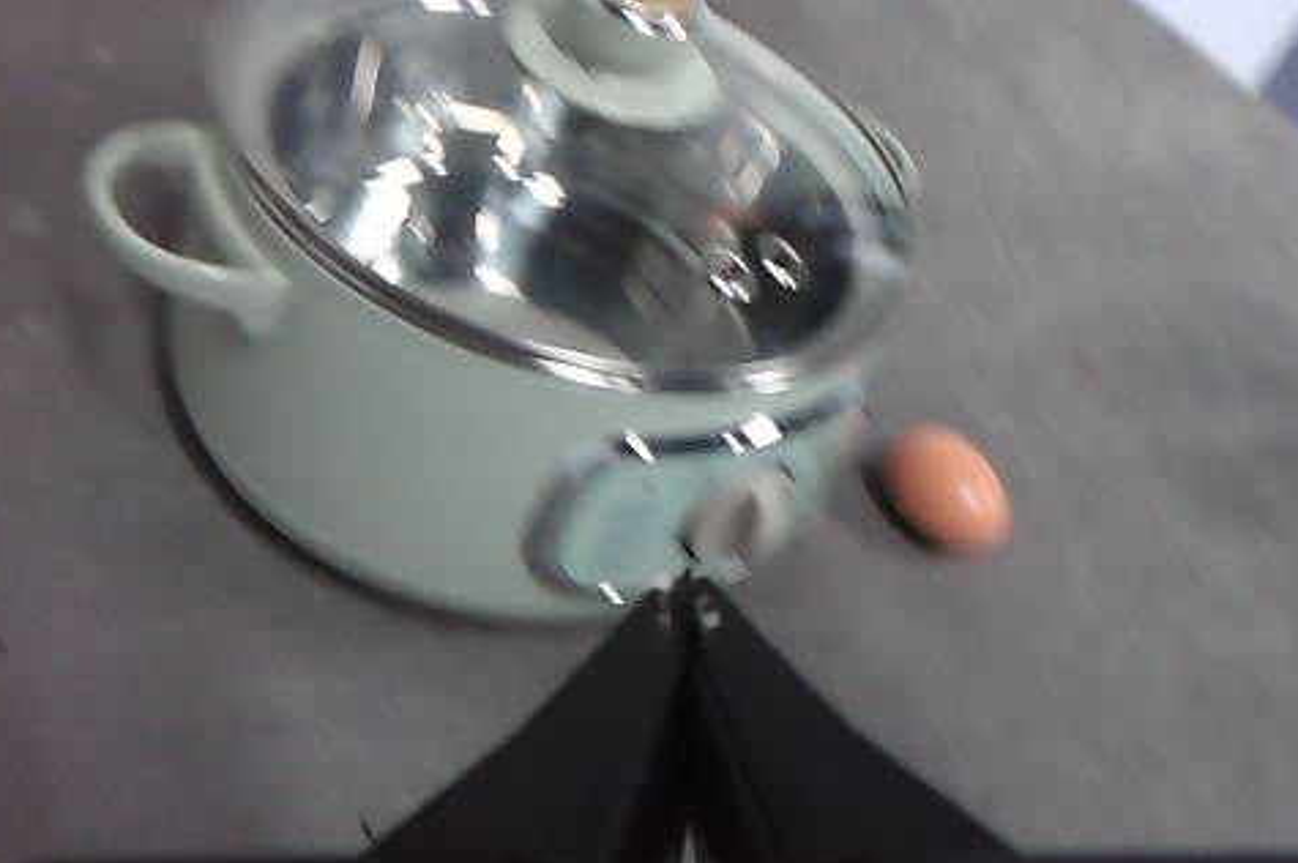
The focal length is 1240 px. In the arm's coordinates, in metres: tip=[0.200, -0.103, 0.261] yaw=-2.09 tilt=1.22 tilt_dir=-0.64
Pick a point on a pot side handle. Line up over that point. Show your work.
Pot side handle: pixel (247, 288)
Spot straight below the gripper: below the picture
Offset right in the picture ≈ -0.084 m
Offset up in the picture ≈ 0.189 m
Picture right, in the arm's axes = (cos(yaw), sin(yaw)) = (cos(-2.09), sin(-2.09)) = (-0.496, -0.868)
Picture up, in the arm's axes = (-sin(yaw), cos(yaw)) = (0.868, -0.496)
Move = offset right · picture right + offset up · picture up = -0.084 · (-0.496, -0.868) + 0.189 · (0.868, -0.496) = (0.206, -0.021) m
Target = tip + move = (0.200, -0.103) + (0.206, -0.021) = (0.406, -0.124) m
Length of the move = √(0.206² + (-0.021)²) = 0.207 m
Lined up before moving (within 0.02 m)? 0.207 ≥ 0.02, so no
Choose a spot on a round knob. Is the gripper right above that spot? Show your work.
Round knob: pixel (739, 525)
Spot straight below the gripper: below the picture
Offset right in the picture ≈ 0.071 m
Offset up in the picture ≈ 0.173 m
Picture right, in the arm's axes = (cos(yaw), sin(yaw)) = (cos(-2.09), sin(-2.09)) = (-0.496, -0.868)
Picture up, in the arm's axes = (-sin(yaw), cos(yaw)) = (0.868, -0.496)
Move = offset right · picture right + offset up · picture up = 0.071 · (-0.496, -0.868) + 0.173 · (0.868, -0.496) = (0.115, -0.147) m
Target = tip + move = (0.200, -0.103) + (0.115, -0.147) = (0.315, -0.250) m
Length of the move = √(0.115² + (-0.147)²) = 0.187 m
Lined up (within 0.02 m)? 0.187 ≥ 0.02, so no
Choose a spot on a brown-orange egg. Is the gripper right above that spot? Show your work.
Brown-orange egg: pixel (946, 490)
Spot straight below the gripper: below the picture
Offset right in the picture ≈ 0.189 m
Offset up in the picture ≈ 0.275 m
Picture right, in the arm's axes = (cos(yaw), sin(yaw)) = (cos(-2.09), sin(-2.09)) = (-0.496, -0.868)
Picture up, in the arm's axes = (-sin(yaw), cos(yaw)) = (0.868, -0.496)
Move = offset right · picture right + offset up · picture up = 0.189 · (-0.496, -0.868) + 0.275 · (0.868, -0.496) = (0.145, -0.300) m
Target = tip + move = (0.200, -0.103) + (0.145, -0.300) = (0.345, -0.403) m
Length of the move = √(0.145² + (-0.300)²) = 0.333 m
Lined up (within 0.02 m)? 0.333 ≥ 0.02, so no
